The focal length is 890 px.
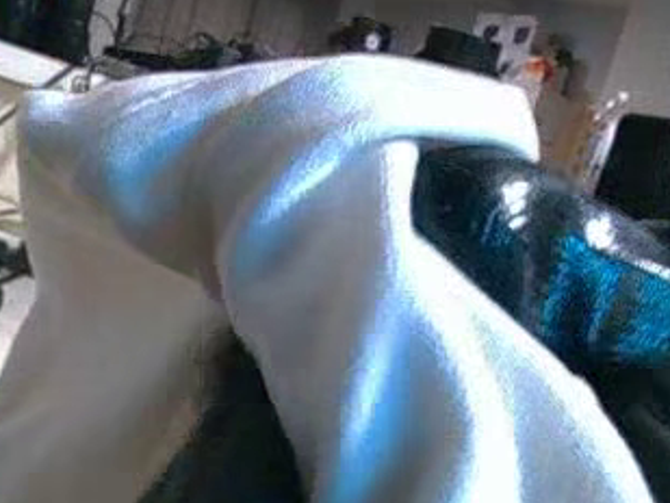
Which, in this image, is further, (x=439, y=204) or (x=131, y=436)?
(x=131, y=436)

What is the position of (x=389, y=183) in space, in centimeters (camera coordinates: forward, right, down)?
(7.1, 0.4, -0.5)

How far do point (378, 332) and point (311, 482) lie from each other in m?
0.012

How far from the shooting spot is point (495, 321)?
0.215ft

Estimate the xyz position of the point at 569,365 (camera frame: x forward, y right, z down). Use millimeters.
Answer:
(73, 20, 10)

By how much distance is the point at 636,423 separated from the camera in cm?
6.9

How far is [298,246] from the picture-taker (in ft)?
0.232

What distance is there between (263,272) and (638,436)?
33 millimetres

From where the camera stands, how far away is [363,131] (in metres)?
0.075

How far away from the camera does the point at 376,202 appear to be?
0.229ft

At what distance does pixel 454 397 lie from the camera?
6.1cm

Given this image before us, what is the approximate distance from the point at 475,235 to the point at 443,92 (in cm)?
1.7

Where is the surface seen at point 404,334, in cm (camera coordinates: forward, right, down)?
(6.3, 0.5, 0.6)

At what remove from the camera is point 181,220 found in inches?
3.24

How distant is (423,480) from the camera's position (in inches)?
2.32

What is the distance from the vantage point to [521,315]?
71mm

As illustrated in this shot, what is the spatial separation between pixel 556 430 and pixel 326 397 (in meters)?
0.017

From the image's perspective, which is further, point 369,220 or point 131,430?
point 131,430

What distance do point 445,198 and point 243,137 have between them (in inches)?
0.73

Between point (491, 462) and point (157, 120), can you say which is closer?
point (491, 462)

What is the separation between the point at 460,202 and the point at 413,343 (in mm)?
15
